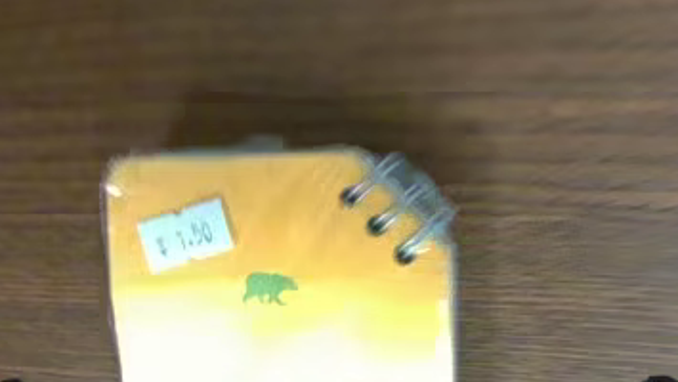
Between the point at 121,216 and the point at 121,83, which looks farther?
the point at 121,83

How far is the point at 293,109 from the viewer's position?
0.153 m

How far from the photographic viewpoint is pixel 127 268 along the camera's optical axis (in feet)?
0.471

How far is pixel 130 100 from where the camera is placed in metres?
0.166

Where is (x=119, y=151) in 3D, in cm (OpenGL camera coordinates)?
(-5.9, 1.1, -16.8)

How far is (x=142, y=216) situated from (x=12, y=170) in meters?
0.064

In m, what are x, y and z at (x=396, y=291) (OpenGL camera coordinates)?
(0.012, -0.021, -0.129)

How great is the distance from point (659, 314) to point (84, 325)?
15.0 cm

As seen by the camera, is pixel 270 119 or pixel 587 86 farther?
pixel 270 119

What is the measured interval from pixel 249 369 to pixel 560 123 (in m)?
0.089

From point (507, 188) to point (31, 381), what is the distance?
0.489ft

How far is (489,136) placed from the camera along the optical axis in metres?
0.141

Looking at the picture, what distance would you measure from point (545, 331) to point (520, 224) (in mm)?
25

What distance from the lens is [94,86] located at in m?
0.168

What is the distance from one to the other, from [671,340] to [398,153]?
0.073m

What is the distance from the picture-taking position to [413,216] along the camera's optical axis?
0.128 m

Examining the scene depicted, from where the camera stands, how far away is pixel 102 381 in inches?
6.99

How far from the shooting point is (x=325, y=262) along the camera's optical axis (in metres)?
0.132

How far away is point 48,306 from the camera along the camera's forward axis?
0.592 feet

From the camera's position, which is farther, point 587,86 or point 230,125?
point 230,125

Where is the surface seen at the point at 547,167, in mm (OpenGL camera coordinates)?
(46, 5, -138)
